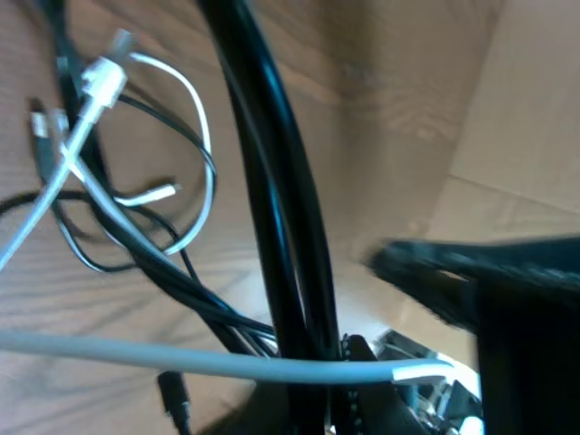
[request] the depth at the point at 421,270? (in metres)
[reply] Around 0.122 metres.
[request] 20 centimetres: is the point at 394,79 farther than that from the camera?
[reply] Yes.
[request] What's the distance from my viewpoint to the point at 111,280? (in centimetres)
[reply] Around 28.8 centimetres.
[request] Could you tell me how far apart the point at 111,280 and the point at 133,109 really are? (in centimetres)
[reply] Around 12.0 centimetres.
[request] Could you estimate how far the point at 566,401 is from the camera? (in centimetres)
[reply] Around 12.4 centimetres.
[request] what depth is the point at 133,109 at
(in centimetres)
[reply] Around 25.6 centimetres.
